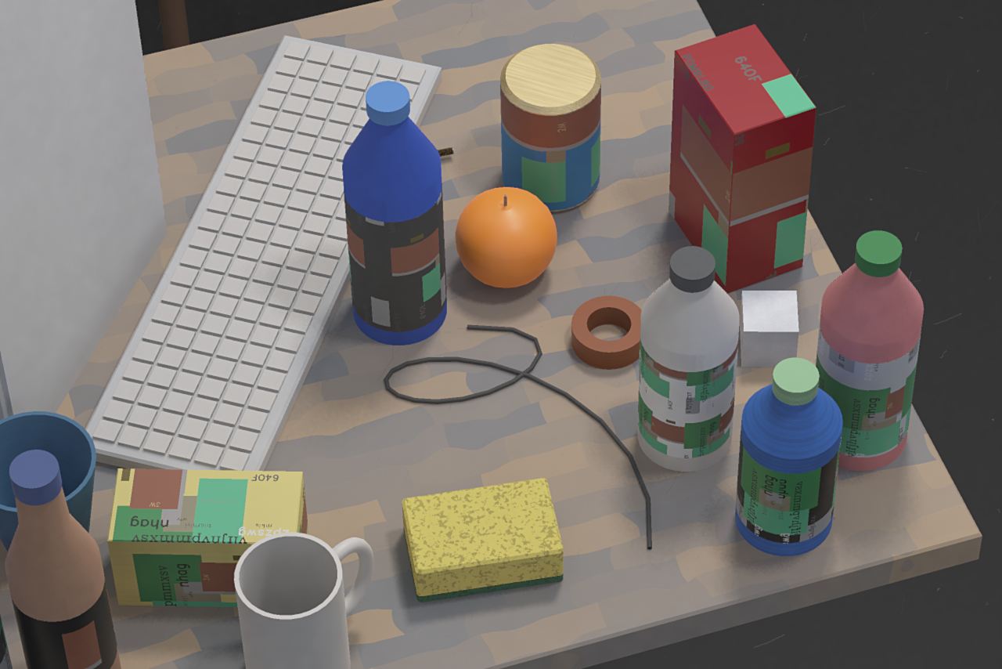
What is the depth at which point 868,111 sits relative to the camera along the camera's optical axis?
3668mm

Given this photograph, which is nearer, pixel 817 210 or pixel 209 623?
pixel 209 623

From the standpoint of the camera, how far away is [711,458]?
2.19 m

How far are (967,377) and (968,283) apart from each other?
13.7cm

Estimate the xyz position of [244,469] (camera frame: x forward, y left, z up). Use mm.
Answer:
(2180, 178, -94)

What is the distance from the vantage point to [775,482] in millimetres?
2082

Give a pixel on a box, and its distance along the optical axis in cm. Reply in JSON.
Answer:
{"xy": [740, 157], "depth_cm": 219.3}

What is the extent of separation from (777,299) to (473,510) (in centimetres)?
28.4

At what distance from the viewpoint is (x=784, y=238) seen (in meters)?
2.28

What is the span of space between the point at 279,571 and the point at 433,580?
11.0cm

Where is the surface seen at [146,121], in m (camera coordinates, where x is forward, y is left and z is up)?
(2.249, 0.254, 0.152)

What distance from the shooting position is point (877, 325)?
2.08 meters

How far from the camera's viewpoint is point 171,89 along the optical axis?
244.7 cm

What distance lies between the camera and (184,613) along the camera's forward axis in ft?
6.95

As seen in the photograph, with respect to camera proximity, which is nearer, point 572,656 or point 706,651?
point 572,656

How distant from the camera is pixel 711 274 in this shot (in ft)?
6.80

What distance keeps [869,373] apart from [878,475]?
106 mm

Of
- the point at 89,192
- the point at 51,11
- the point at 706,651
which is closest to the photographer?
the point at 51,11
